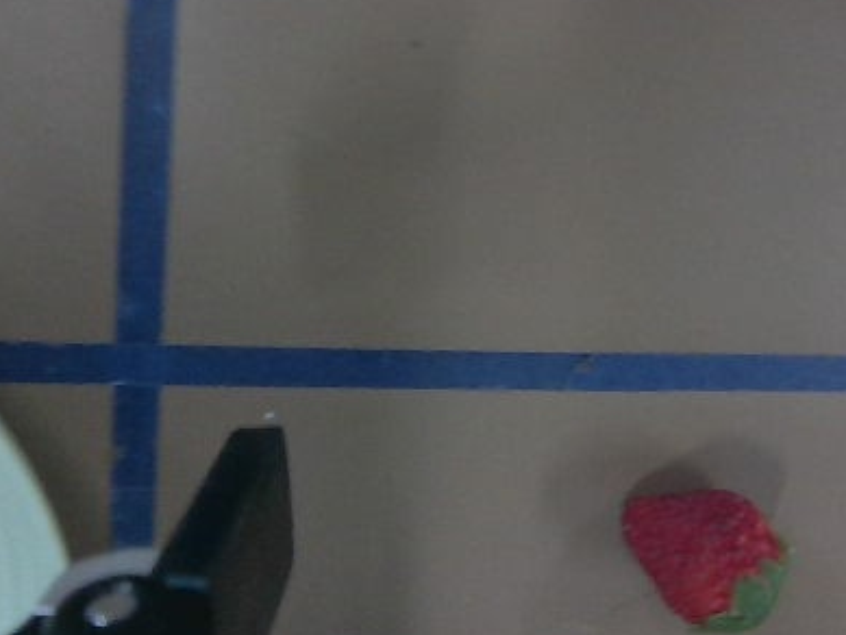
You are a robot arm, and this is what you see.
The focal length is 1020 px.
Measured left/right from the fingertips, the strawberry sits 32 mm to the right.
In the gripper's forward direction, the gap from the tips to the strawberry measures 63 mm.
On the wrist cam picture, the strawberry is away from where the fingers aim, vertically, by 55 mm down.
